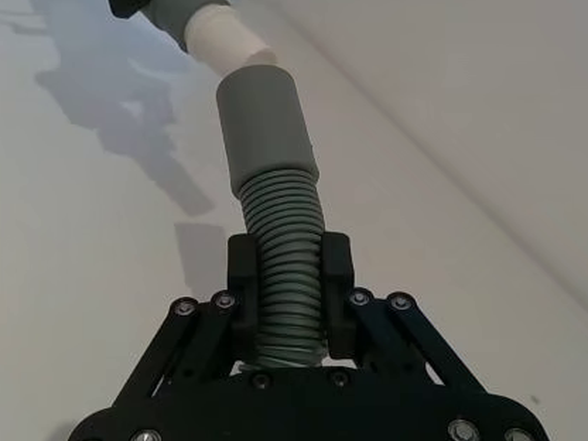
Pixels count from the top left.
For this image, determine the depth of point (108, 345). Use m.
Somewhere near 0.238 m.
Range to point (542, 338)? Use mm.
It's 407 mm away.
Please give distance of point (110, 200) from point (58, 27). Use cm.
About 22.6 cm, straight-line.
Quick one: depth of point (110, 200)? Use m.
Estimated at 0.312 m.
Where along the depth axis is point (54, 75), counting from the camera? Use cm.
Depth: 39.0 cm.
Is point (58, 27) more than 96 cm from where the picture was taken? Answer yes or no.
No
